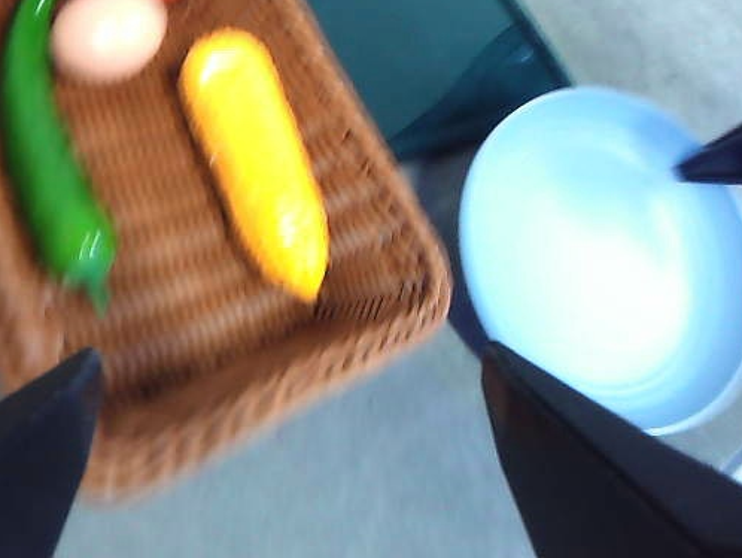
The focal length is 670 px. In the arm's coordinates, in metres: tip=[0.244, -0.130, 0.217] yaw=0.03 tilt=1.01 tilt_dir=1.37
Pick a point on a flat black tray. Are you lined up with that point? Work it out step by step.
Flat black tray: pixel (417, 38)
Where the gripper would land if it went straight down: (133, 536)
Gap right in the picture: about 0.157 m
Gap up in the picture: about 0.331 m
Picture right, in the arm's axes = (cos(yaw), sin(yaw)) = (cos(0.03), sin(0.03)) = (1.000, 0.030)
Picture up, in the arm's axes = (-sin(yaw), cos(yaw)) = (-0.030, 1.000)
Move = gap right * picture right + gap up * picture up = 0.157 * (1.000, 0.030) + 0.331 * (-0.030, 1.000) = (0.147, 0.336) m
New position = tip + move = (0.244, -0.130) + (0.147, 0.336) = (0.391, 0.206) m
Length of the move = sqrt(0.147^2 + 0.336^2) = 0.367 m
Lined up (within 0.02 m)? 0.367 >= 0.02, so no
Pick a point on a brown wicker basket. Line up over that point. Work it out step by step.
Brown wicker basket: pixel (179, 364)
Where the gripper would land if it went straight down: (133, 536)
Gap right in the picture: about 0.009 m
Gap up in the picture: about 0.068 m
Picture right, in the arm's axes = (cos(yaw), sin(yaw)) = (cos(0.03), sin(0.03)) = (1.000, 0.030)
Picture up, in the arm's axes = (-sin(yaw), cos(yaw)) = (-0.030, 1.000)
Move = gap right * picture right + gap up * picture up = 0.009 * (1.000, 0.030) + 0.068 * (-0.030, 1.000) = (0.007, 0.068) m
New position = tip + move = (0.244, -0.130) + (0.007, 0.068) = (0.251, -0.062) m
Length of the move = sqrt(0.007^2 + 0.068^2) = 0.068 m
Lined up already (within 0.02 m)? 0.068 >= 0.02, so no
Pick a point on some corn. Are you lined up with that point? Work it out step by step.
Corn: pixel (252, 187)
Where the gripper would land if it went straight down: (133, 536)
Gap right in the picture: about 0.027 m
Gap up in the picture: about 0.141 m
Picture right, in the arm's axes = (cos(yaw), sin(yaw)) = (cos(0.03), sin(0.03)) = (1.000, 0.030)
Picture up, in the arm's axes = (-sin(yaw), cos(yaw)) = (-0.030, 1.000)
Move = gap right * picture right + gap up * picture up = 0.027 * (1.000, 0.030) + 0.141 * (-0.030, 1.000) = (0.023, 0.142) m
New position = tip + move = (0.244, -0.130) + (0.023, 0.142) = (0.267, 0.012) m
Length of the move = sqrt(0.023^2 + 0.142^2) = 0.144 m
Lined up (within 0.02 m)? 0.144 >= 0.02, so no
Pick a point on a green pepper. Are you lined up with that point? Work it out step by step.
Green pepper: pixel (46, 155)
Where the gripper would land if it went straight down: (133, 536)
Gap right in the picture: about -0.064 m
Gap up in the picture: about 0.136 m
Picture right, in the arm's axes = (cos(yaw), sin(yaw)) = (cos(0.03), sin(0.03)) = (1.000, 0.030)
Picture up, in the arm's axes = (-sin(yaw), cos(yaw)) = (-0.030, 1.000)
Move = gap right * picture right + gap up * picture up = -0.064 * (1.000, 0.030) + 0.136 * (-0.030, 1.000) = (-0.068, 0.134) m
New position = tip + move = (0.244, -0.130) + (-0.068, 0.134) = (0.176, 0.004) m
Length of the move = sqrt((-0.068)^2 + 0.134^2) = 0.150 m
Lined up (within 0.02 m)? 0.150 >= 0.02, so no
